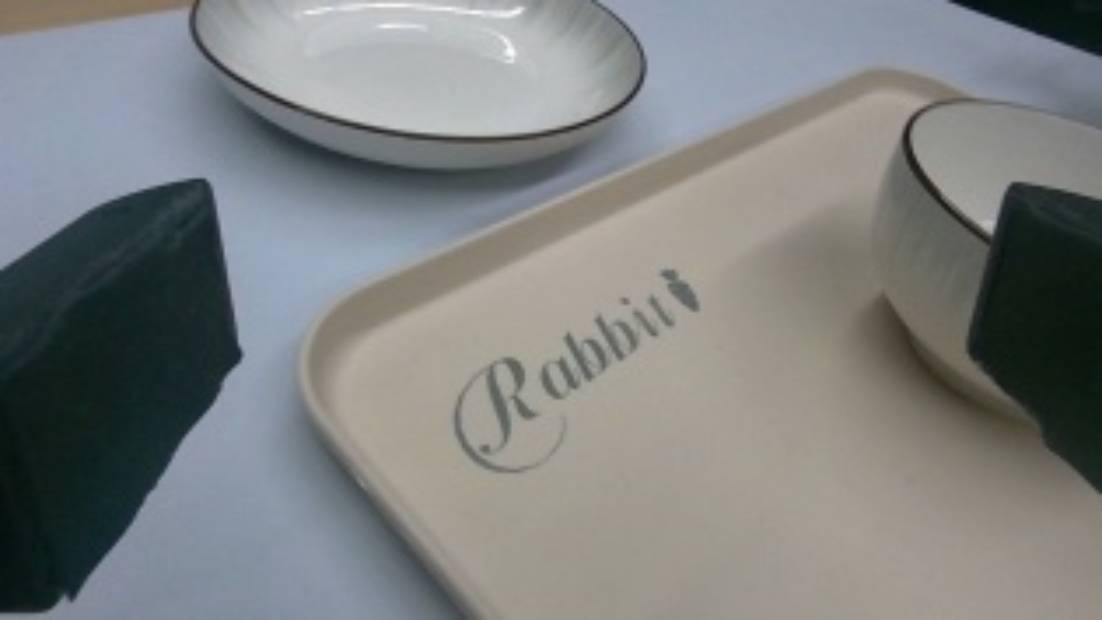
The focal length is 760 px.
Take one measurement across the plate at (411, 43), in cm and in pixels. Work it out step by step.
True span ≈ 17.1 cm
Edge pixels: (195, 34), (640, 84)
Apparent span = sqrt((640 - 195)^2 + (84 - 34)^2) = 448 px
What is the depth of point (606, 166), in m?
0.309
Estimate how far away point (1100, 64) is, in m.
0.520
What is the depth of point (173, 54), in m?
0.324
